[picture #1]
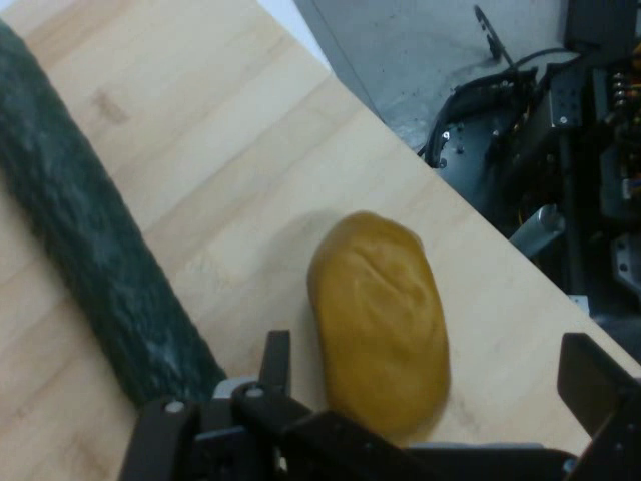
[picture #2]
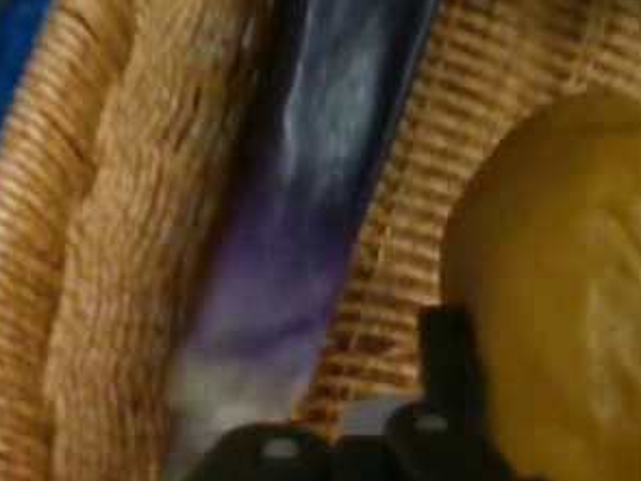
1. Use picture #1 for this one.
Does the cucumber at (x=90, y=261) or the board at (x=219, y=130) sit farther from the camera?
The board.
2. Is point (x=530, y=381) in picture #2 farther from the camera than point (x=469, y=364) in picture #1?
No.
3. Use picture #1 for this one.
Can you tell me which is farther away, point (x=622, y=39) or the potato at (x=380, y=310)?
Point (x=622, y=39).
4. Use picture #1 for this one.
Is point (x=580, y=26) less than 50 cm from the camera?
No.
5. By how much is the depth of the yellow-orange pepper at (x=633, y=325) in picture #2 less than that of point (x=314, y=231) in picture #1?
12.1 cm.
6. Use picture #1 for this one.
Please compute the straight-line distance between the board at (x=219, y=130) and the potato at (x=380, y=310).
13.0 cm.
